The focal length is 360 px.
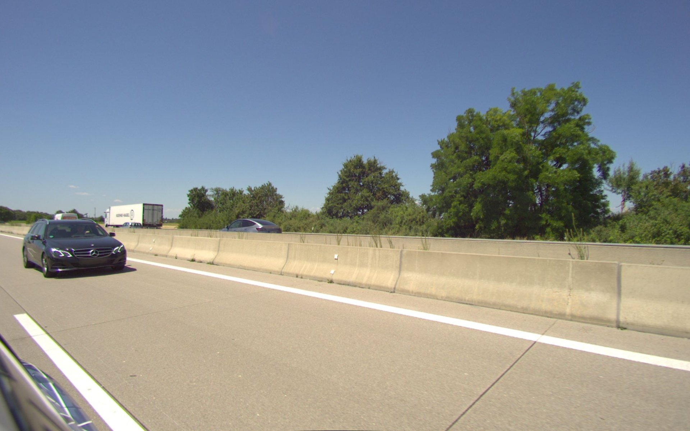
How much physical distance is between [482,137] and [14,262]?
30.4 meters

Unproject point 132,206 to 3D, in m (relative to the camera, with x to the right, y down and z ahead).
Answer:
(-29.27, -1.05, 50.76)

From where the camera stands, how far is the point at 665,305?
15.0 ft

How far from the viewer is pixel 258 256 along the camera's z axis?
33.8 feet

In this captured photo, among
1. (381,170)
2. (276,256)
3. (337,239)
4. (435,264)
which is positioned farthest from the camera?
(381,170)

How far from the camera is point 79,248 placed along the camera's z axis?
1230 cm

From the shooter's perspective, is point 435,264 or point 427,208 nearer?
point 435,264

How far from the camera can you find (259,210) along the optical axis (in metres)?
58.9

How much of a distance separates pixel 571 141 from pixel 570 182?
449 cm

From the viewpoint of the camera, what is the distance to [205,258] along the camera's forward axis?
1206 cm

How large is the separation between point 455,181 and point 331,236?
86.6 ft

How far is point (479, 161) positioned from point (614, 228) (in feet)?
34.9

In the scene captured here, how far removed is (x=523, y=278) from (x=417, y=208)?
112 ft

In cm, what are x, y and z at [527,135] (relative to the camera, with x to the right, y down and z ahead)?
(1589, -650, 3033)

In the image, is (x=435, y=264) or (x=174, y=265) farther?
(x=174, y=265)

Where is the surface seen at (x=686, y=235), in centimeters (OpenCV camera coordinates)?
(2153, 127, 2224)

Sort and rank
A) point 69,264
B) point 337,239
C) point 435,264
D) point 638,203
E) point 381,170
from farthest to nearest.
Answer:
point 381,170
point 638,203
point 69,264
point 337,239
point 435,264

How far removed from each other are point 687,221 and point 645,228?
6.73 ft

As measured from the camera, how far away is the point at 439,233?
1248 inches

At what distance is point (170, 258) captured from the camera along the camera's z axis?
13690mm

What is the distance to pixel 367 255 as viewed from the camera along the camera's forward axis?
25.4 ft

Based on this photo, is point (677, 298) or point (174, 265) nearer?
point (677, 298)

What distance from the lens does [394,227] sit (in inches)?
1466
